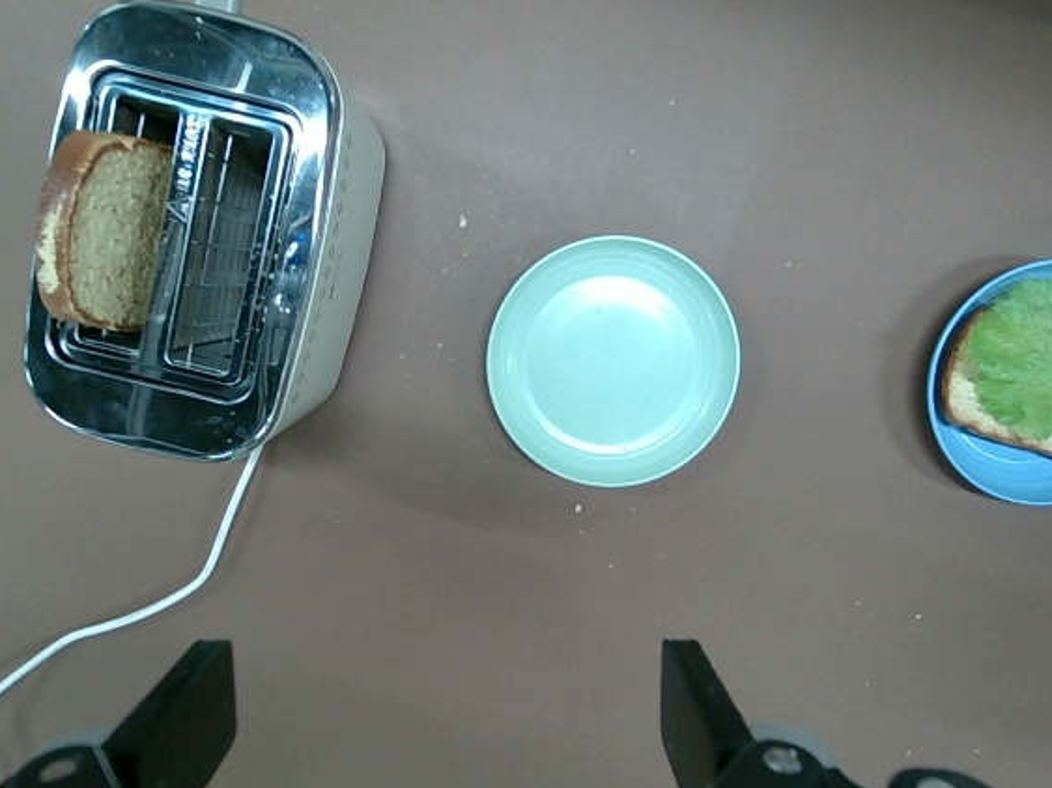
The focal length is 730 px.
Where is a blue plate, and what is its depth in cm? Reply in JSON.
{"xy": [611, 359], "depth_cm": 58.4}
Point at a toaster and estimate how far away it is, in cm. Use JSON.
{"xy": [238, 350], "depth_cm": 40.8}
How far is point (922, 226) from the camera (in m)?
0.58
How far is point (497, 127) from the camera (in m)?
0.57
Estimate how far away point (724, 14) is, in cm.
55.6
